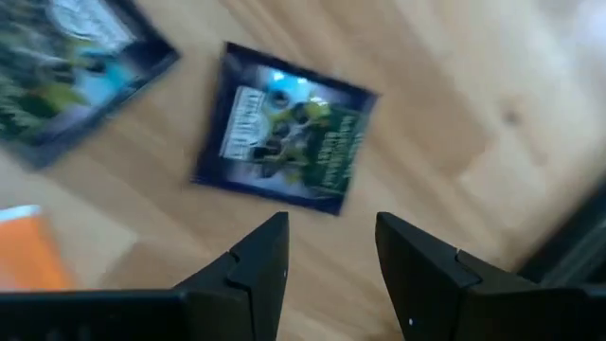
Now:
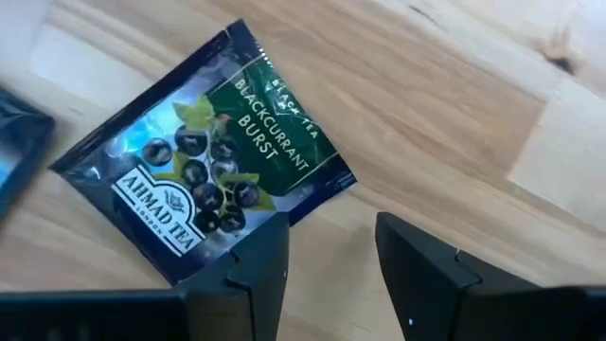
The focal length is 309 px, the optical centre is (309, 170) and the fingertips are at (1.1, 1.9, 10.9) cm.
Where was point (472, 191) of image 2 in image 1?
[438, 183]
